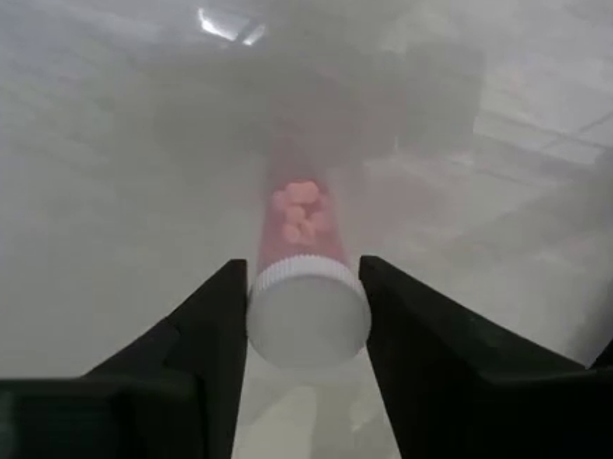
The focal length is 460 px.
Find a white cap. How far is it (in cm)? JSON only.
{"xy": [307, 312], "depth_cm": 8.5}
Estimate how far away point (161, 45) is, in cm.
13.5
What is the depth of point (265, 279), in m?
0.086
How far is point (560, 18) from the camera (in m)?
0.123
